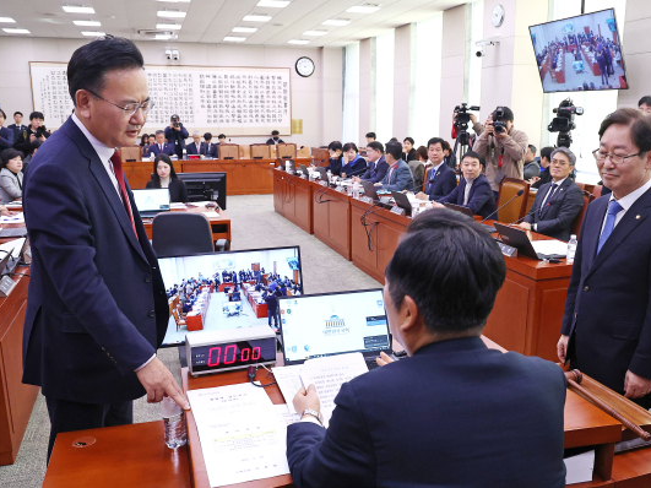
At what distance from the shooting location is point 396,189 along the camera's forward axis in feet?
19.7

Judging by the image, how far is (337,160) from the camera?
28.3 feet

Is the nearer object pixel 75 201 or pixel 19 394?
pixel 75 201

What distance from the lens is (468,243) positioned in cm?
85

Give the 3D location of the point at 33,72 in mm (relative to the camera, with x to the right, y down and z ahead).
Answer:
(-6636, -3895, 12103)

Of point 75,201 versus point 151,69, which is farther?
point 151,69

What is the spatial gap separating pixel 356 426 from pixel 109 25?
11.3m

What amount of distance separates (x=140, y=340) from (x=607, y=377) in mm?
1551

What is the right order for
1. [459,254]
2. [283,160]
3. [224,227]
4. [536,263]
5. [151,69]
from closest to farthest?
[459,254] → [536,263] → [224,227] → [283,160] → [151,69]

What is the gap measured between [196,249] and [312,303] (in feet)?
6.49

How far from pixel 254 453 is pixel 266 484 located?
11 cm

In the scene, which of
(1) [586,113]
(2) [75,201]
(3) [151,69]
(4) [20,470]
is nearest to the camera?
(2) [75,201]

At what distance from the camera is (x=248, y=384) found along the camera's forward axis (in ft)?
5.08

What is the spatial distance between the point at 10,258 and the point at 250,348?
1.84 meters

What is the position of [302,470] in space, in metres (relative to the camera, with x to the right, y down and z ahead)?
(-0.04, 0.41, 0.96)

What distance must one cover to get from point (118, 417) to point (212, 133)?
12.3 m

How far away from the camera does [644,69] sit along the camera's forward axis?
5.55 meters

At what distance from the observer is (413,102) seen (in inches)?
411

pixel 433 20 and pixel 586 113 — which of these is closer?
pixel 586 113

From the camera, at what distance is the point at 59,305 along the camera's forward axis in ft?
4.24

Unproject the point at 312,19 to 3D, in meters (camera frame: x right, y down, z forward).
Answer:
(-0.24, -4.14, 9.61)

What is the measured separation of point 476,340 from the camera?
2.84ft

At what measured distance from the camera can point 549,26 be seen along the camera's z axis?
6.30m
